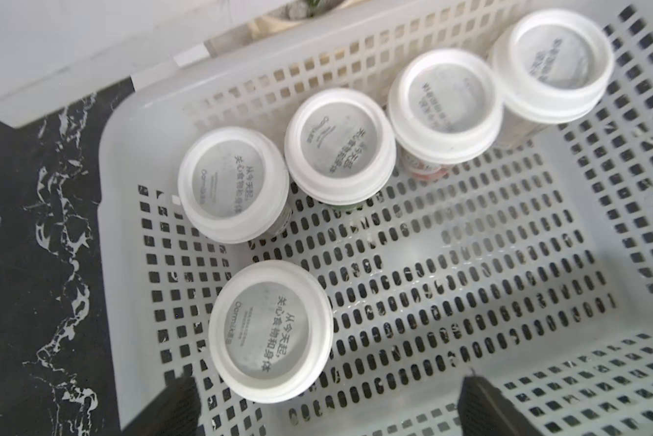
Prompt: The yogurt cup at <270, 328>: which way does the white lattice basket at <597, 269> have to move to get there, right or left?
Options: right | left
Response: left

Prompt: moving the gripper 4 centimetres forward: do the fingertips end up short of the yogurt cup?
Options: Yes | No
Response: Yes

